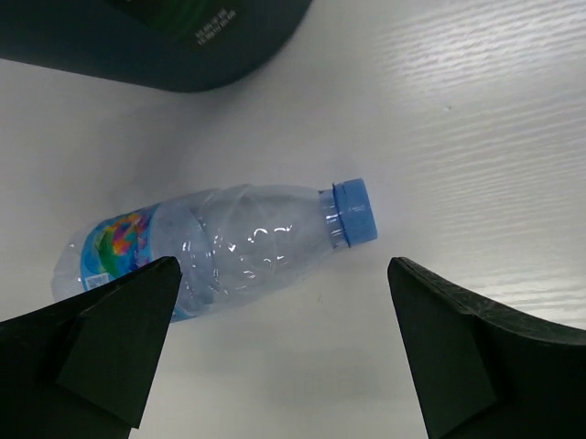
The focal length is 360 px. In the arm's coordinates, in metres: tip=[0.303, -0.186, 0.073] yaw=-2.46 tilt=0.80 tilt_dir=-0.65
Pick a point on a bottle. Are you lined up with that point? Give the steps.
Bottle: pixel (243, 241)
Where the gripper would land if it went straight down: (302, 247)
Gap right in the image ≈ -0.028 m
Gap up in the image ≈ 0.003 m
Image right, in the arm's axes = (cos(yaw), sin(yaw)) = (cos(-2.46), sin(-2.46)) = (-0.777, -0.630)
Image up, in the arm's axes = (-sin(yaw), cos(yaw)) = (0.630, -0.777)
Move = gap right * image right + gap up * image up = -0.028 * (-0.777, -0.630) + 0.003 * (0.630, -0.777) = (0.024, 0.015) m
Target = tip + move = (0.303, -0.186) + (0.024, 0.015) = (0.327, -0.171) m
Length of the move = sqrt(0.024^2 + 0.015^2) = 0.028 m
Lined up (within 0.02 m)? 0.028 >= 0.02, so no
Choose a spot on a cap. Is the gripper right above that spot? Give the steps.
Cap: pixel (351, 194)
Where the gripper would land if it went straight down: (302, 247)
Gap right in the image ≈ 0.026 m
Gap up in the image ≈ 0.027 m
Image right, in the arm's axes = (cos(yaw), sin(yaw)) = (cos(-2.46), sin(-2.46)) = (-0.777, -0.630)
Image up, in the arm's axes = (-sin(yaw), cos(yaw)) = (0.630, -0.777)
Move = gap right * image right + gap up * image up = 0.026 * (-0.777, -0.630) + 0.027 * (0.630, -0.777) = (-0.003, -0.037) m
Target = tip + move = (0.303, -0.186) + (-0.003, -0.037) = (0.300, -0.223) m
Length of the move = sqrt((-0.003)^2 + (-0.037)^2) = 0.037 m
Lined up (within 0.02 m)? 0.037 >= 0.02, so no
